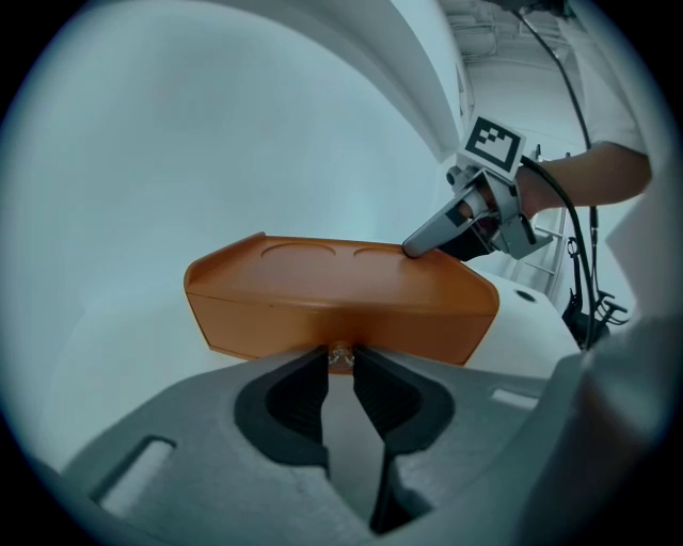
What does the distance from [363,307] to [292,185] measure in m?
0.348

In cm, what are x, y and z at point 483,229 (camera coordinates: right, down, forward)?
(18.8, -5.5, 17.1)

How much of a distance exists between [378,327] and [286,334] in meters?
0.065

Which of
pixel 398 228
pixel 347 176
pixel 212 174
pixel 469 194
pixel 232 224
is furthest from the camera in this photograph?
pixel 398 228

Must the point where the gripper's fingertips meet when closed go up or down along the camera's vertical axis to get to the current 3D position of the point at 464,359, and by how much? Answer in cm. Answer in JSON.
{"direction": "down", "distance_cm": 3.0}

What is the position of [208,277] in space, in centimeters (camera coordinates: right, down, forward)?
(-11.4, 0.6, 11.4)

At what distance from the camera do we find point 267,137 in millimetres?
252

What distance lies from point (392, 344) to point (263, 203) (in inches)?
13.64

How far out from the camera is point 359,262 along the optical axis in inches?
5.84

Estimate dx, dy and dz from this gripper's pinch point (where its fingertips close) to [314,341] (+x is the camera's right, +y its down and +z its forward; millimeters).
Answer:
(-28, -3, -1)

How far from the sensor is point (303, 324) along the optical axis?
10.6 cm

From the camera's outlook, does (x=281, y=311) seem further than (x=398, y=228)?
No

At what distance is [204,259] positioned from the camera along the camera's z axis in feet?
0.396

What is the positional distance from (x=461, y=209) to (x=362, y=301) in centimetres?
14.0

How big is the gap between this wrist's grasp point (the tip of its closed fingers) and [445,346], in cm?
7.7

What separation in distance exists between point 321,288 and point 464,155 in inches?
7.34

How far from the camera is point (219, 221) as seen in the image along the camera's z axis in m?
0.254

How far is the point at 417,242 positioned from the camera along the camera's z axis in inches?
6.48

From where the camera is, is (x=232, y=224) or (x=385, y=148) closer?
(x=232, y=224)

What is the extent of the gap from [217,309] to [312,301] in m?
0.078

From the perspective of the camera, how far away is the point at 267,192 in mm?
303

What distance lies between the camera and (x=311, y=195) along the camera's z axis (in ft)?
1.256

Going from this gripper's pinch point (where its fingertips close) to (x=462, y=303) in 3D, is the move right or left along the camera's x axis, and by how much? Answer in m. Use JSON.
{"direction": "right", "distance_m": 0.087}

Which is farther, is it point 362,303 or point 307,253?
point 307,253

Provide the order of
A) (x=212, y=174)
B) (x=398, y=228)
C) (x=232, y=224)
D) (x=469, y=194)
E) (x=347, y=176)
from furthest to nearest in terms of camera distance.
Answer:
(x=398, y=228), (x=347, y=176), (x=232, y=224), (x=212, y=174), (x=469, y=194)

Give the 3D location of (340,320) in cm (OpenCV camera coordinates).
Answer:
(-0.1, 3.3, 10.4)

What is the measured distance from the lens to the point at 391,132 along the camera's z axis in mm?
511
